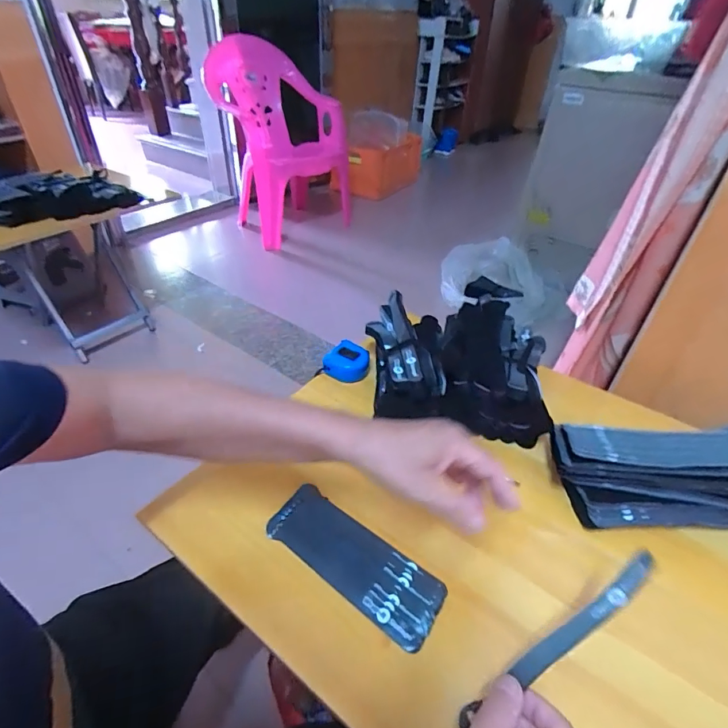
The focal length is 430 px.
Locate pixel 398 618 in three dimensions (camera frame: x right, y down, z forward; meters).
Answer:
(0.033, 0.250, 0.427)

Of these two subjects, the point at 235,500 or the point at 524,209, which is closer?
the point at 235,500

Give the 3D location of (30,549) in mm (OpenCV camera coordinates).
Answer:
(-576, 318, 718)

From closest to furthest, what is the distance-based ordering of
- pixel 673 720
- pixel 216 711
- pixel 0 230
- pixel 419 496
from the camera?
pixel 419 496 < pixel 673 720 < pixel 216 711 < pixel 0 230

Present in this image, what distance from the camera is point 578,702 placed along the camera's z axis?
0.388 metres

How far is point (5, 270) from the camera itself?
1.650m

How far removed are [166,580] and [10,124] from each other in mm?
1897

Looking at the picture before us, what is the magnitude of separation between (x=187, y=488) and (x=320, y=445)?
0.817 feet

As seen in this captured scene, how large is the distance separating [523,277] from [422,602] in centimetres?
189.4

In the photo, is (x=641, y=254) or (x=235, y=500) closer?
(x=235, y=500)

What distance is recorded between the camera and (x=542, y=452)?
0.605 metres

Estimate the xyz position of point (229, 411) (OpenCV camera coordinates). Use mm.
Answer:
(-118, 42, 371)

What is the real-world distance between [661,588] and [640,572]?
16.3 cm

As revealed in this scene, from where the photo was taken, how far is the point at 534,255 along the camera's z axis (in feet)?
6.600

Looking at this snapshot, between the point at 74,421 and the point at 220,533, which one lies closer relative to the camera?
the point at 74,421

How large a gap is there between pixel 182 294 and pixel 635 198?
1629mm

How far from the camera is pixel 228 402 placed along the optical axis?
37.4 cm

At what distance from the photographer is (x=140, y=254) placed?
80.31 inches

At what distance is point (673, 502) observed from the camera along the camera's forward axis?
0.510 meters

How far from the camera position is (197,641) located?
54.3 cm

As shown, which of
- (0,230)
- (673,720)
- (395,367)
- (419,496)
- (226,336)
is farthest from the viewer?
(226,336)

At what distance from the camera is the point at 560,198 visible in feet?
6.312

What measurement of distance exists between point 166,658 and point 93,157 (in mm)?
2274
